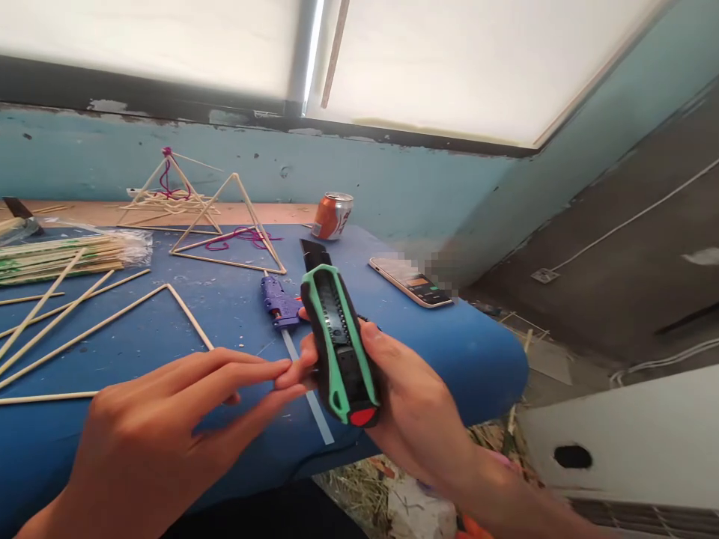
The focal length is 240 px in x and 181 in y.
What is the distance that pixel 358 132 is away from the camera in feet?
2.132

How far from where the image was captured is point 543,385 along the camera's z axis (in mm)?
1412

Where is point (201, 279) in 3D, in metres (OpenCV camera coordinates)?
(-0.223, 0.020, 0.298)

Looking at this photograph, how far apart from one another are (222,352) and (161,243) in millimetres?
352

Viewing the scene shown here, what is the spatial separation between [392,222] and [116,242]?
0.920 metres

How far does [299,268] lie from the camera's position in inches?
15.23

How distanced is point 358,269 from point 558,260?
1.665 m

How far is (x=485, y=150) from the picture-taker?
3.015ft

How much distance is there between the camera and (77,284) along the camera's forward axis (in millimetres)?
222

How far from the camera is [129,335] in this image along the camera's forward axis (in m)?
0.199

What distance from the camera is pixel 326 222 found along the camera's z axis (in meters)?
0.456

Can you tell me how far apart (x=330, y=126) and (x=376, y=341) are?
0.694 m

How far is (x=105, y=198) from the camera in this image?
1.419ft

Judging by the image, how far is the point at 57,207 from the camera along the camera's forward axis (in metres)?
0.349

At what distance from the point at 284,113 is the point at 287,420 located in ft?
2.412

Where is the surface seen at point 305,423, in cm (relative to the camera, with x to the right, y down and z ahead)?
(-4.7, 18.0, 20.4)

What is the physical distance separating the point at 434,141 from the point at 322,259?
2.701 feet

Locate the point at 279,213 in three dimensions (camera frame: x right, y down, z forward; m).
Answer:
(-0.201, -0.189, 0.576)
